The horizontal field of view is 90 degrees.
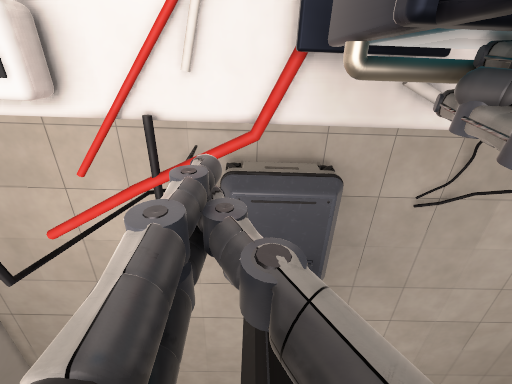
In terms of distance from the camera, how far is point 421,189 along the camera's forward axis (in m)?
1.219

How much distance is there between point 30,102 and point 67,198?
44.83 inches

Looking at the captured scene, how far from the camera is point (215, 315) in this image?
63.65 inches

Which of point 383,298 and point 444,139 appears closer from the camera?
point 444,139

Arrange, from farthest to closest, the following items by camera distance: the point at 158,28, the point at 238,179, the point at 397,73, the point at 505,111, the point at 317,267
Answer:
the point at 317,267
the point at 238,179
the point at 158,28
the point at 397,73
the point at 505,111

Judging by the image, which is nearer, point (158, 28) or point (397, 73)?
point (397, 73)

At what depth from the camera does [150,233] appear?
0.066 m

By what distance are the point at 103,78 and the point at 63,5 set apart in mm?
71

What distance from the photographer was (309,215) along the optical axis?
0.976 metres

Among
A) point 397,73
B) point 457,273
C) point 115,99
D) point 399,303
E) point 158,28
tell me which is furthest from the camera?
point 399,303

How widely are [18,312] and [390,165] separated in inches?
91.16

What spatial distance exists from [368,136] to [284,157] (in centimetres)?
37.1

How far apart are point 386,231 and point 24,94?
1442 mm

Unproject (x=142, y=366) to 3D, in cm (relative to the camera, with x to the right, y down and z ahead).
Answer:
(-2.0, 3.0, 4.4)

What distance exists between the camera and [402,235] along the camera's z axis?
134.2 cm

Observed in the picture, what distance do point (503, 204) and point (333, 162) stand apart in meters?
0.901

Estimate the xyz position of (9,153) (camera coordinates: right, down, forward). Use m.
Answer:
(-1.090, -0.170, 1.126)

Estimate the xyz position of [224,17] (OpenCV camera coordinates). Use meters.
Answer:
(-0.033, -0.181, 0.264)

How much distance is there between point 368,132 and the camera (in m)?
1.094

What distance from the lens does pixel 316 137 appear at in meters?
1.102

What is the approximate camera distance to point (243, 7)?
0.855 feet

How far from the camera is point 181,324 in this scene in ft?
0.244

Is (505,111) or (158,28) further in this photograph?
(158,28)
